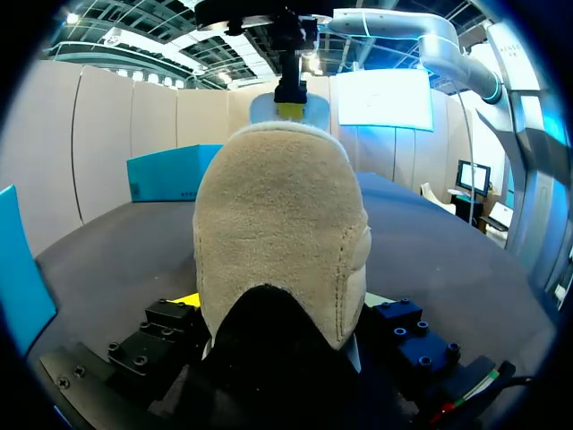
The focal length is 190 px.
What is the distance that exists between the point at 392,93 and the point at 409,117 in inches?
11.88

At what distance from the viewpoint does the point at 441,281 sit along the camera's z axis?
0.143 meters

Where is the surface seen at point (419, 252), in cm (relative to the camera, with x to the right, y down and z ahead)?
(17.8, 4.3, 20.2)

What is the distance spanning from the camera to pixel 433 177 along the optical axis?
1.775 meters

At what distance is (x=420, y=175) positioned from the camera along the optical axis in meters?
1.821

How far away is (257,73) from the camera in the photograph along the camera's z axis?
3973 mm

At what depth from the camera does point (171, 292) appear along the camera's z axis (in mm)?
144

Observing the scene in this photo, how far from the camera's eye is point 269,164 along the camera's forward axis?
72mm

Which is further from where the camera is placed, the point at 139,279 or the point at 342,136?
the point at 342,136

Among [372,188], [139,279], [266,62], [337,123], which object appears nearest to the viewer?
[139,279]

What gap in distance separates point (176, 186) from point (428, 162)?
2464mm

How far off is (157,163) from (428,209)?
0.719 m

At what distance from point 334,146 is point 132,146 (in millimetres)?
2217

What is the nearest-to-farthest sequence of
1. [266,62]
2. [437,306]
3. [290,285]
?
[290,285] → [437,306] → [266,62]

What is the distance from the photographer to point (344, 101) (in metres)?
1.725

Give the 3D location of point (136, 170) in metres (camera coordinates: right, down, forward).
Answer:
(-0.444, -0.146, 0.424)

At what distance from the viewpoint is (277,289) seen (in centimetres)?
6.9

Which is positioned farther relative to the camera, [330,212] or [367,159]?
[367,159]

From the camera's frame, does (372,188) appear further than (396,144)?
No

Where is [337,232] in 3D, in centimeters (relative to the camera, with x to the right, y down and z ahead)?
(2.1, 0.5, 7.4)

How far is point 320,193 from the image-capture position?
0.073 meters

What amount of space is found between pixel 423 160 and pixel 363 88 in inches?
42.83

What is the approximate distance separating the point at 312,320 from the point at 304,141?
0.073 meters
